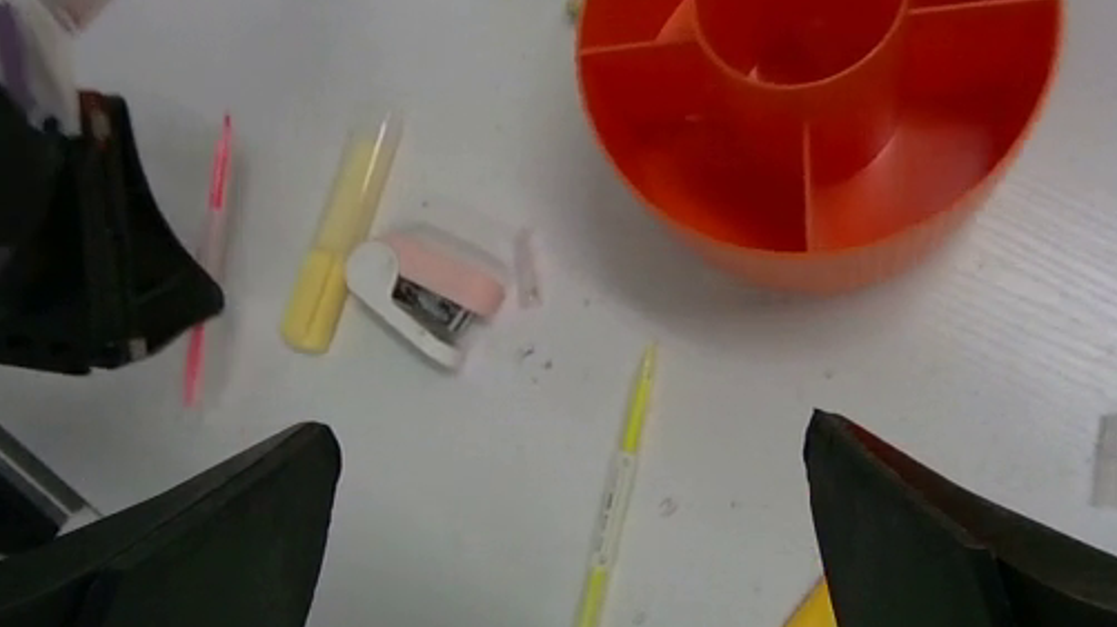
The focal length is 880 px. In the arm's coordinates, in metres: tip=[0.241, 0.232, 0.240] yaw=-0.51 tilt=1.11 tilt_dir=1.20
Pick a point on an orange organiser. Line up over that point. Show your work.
Orange organiser: pixel (822, 30)
Spot straight below the gripper: (743, 483)
Gap right in the picture ≈ 0.046 m
Gap up in the picture ≈ 0.148 m
Picture right, in the arm's axes = (cos(yaw), sin(yaw)) = (cos(-0.51), sin(-0.51)) = (0.873, -0.488)
Picture up, in the arm's axes = (-sin(yaw), cos(yaw)) = (0.488, 0.873)
Move = gap right × picture right + gap up × picture up = 0.046 × (0.873, -0.488) + 0.148 × (0.488, 0.873) = (0.112, 0.107) m
Goal = tip + move = (0.241, 0.232) + (0.112, 0.107) = (0.353, 0.339) m
Length of the move = √(0.112² + 0.107²) = 0.155 m
Lined up before the move (within 0.02 m)? 0.155 ≥ 0.02, so no
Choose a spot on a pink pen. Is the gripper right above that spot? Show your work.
Pink pen: pixel (192, 372)
Spot straight below the gripper: (743, 483)
Gap right in the picture ≈ -0.263 m
Gap up in the picture ≈ 0.059 m
Picture right, in the arm's axes = (cos(yaw), sin(yaw)) = (cos(-0.51), sin(-0.51)) = (0.873, -0.488)
Picture up, in the arm's axes = (-sin(yaw), cos(yaw)) = (0.488, 0.873)
Move = gap right × picture right + gap up × picture up = -0.263 × (0.873, -0.488) + 0.059 × (0.488, 0.873) = (-0.201, 0.180) m
Goal = tip + move = (0.241, 0.232) + (-0.201, 0.180) = (0.040, 0.412) m
Length of the move = √((-0.201)² + 0.180²) = 0.270 m
Lined up (within 0.02 m)? 0.270 ≥ 0.02, so no
